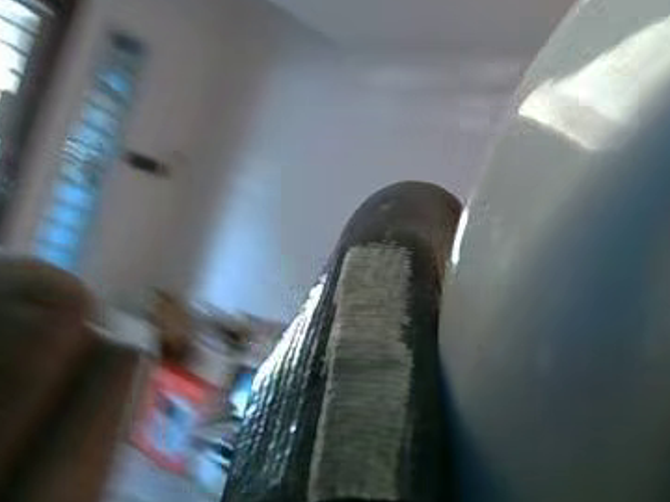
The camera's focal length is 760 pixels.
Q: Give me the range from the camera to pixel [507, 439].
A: 2.3 in
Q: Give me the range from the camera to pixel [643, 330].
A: 2.1 in
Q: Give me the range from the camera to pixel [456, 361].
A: 2.3 in
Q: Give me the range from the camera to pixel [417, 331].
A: 2.5 in
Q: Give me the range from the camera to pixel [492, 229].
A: 2.3 in
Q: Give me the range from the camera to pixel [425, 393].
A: 2.4 in
